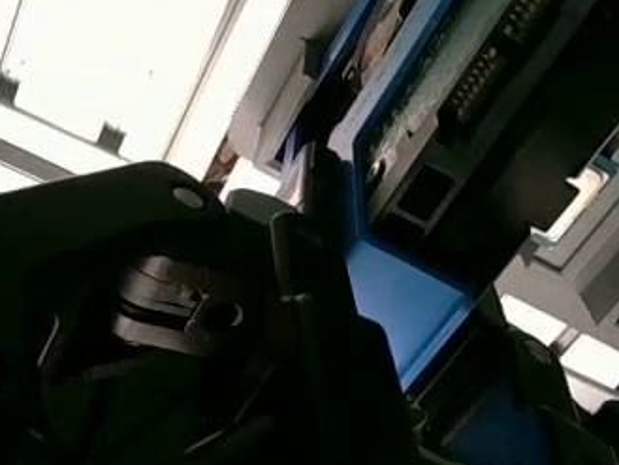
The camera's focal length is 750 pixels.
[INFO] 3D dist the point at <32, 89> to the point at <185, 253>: 7.4 inches
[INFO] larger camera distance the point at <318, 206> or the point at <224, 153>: The point at <224, 153>
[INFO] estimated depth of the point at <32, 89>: 10.5 inches
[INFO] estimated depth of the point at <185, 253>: 4.1 inches
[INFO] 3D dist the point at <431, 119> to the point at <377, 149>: 0.9 inches
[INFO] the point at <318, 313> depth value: 3.8 inches
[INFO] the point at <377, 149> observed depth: 5.4 inches
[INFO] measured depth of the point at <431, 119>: 4.5 inches
